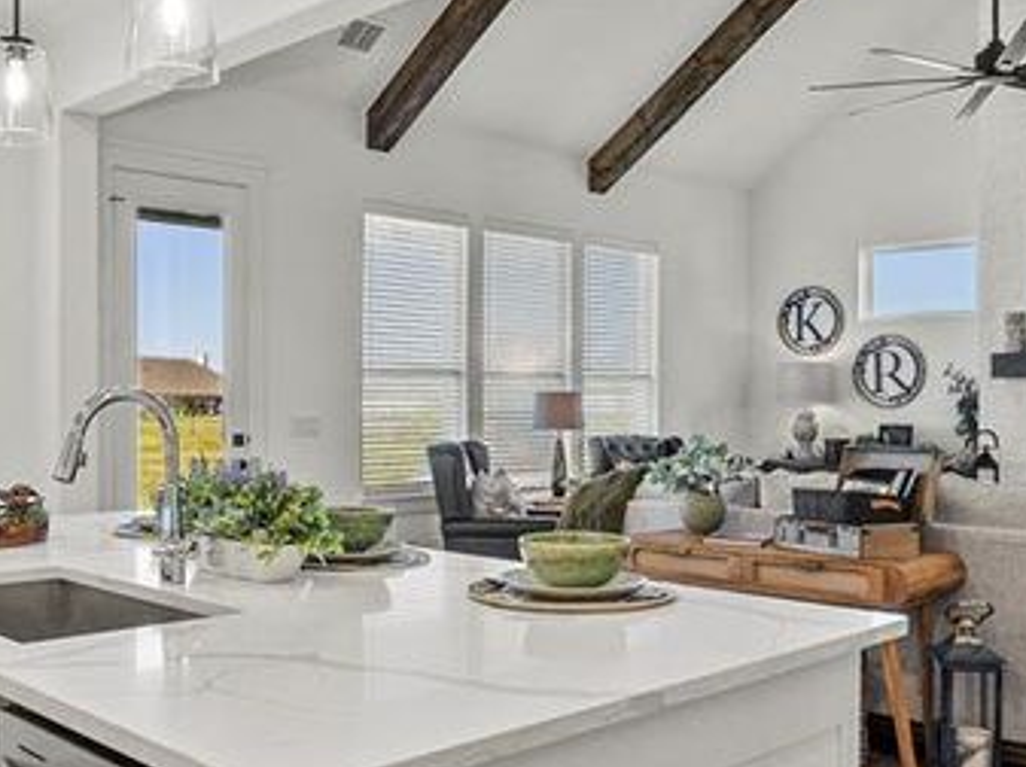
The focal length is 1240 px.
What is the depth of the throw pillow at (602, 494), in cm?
466.0
